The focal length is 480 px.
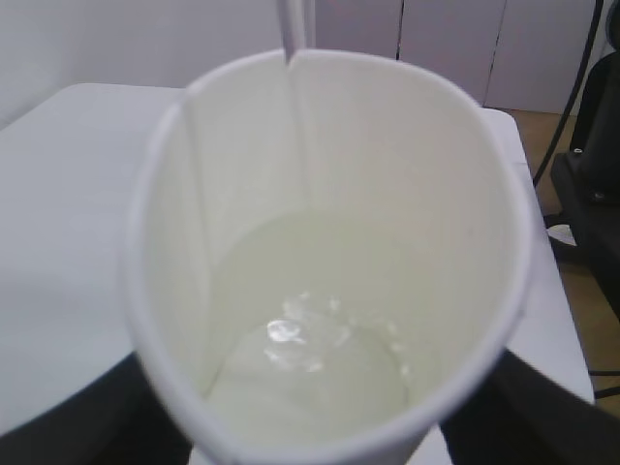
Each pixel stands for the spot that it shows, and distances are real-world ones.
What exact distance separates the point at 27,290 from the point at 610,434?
0.387 m

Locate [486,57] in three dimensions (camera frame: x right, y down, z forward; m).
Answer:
(0.776, -0.700, 2.109)

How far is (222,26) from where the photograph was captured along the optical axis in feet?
2.456

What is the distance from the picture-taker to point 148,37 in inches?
30.17

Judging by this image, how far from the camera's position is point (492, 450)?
7.8 centimetres

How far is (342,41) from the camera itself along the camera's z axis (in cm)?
215.5

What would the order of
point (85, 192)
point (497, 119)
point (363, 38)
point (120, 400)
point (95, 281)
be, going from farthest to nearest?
point (363, 38)
point (497, 119)
point (85, 192)
point (95, 281)
point (120, 400)

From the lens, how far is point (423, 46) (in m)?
2.121

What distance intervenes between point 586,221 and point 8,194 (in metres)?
0.513

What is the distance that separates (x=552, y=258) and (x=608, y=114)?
12.3 centimetres

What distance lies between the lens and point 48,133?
1.821 feet

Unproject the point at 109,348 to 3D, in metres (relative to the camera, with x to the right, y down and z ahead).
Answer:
(-0.131, 0.086, 0.314)

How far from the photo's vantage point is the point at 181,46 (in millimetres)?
780

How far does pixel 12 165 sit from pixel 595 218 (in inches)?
21.74

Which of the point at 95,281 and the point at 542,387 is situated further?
the point at 95,281

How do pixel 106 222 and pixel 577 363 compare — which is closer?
pixel 577 363

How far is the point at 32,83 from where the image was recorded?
2.018 feet

